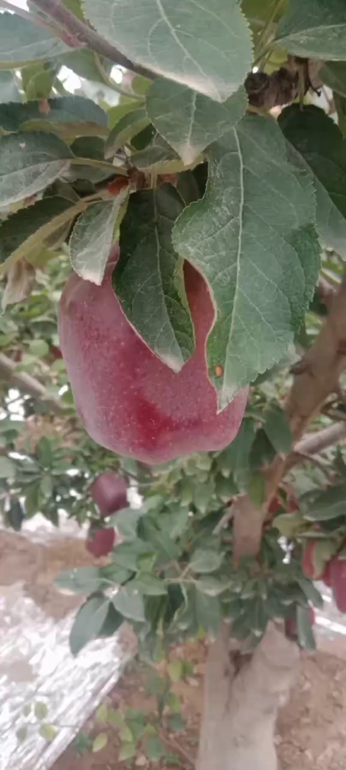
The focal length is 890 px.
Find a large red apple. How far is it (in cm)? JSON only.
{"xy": [140, 378], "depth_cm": 37.4}
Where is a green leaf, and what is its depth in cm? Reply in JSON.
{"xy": [251, 249], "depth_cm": 28.6}
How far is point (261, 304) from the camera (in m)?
0.28
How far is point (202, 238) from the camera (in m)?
0.28
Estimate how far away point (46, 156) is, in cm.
32.8
